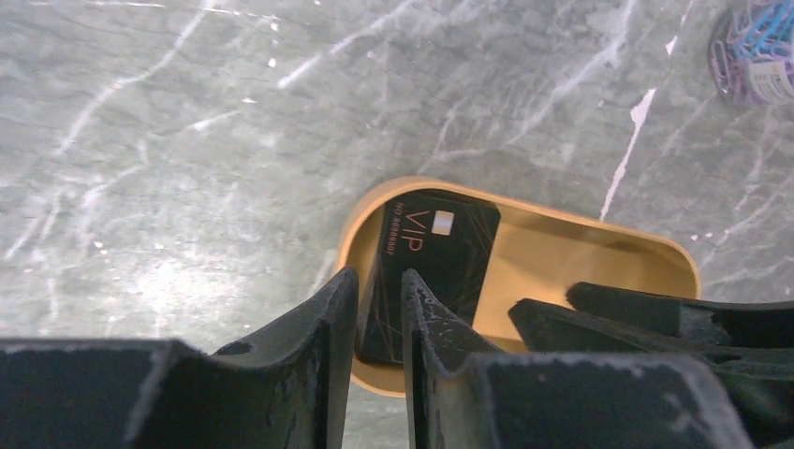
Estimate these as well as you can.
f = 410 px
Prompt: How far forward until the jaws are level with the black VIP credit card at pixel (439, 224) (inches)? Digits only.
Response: 1.4

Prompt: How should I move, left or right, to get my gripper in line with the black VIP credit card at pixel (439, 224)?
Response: right

